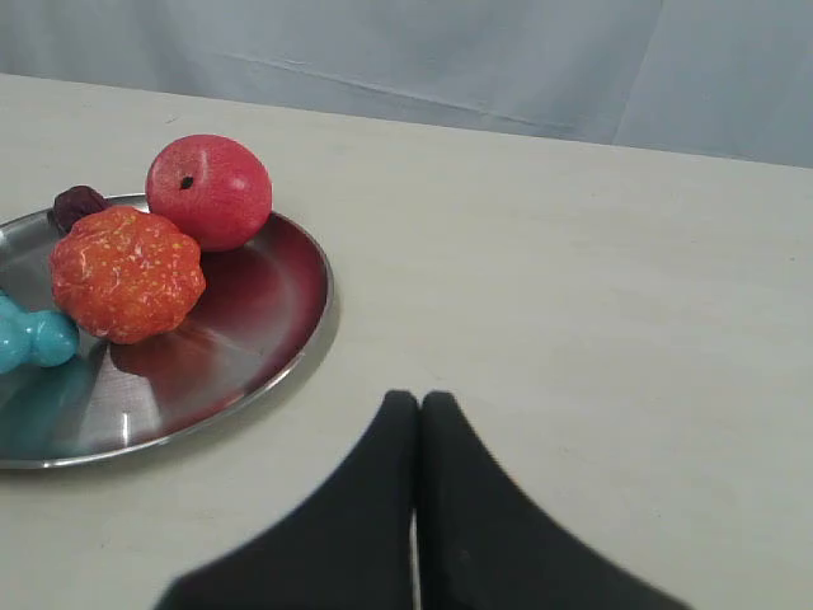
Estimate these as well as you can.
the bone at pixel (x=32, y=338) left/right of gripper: left
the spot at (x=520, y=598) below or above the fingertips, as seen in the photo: below
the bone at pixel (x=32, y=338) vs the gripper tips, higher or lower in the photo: higher
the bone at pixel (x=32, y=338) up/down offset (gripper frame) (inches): down by 3.2
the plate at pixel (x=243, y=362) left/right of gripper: left
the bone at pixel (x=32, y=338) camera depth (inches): 14.0
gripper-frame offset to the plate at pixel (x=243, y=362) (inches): left by 3.8, down by 4.1, forward by 9.2
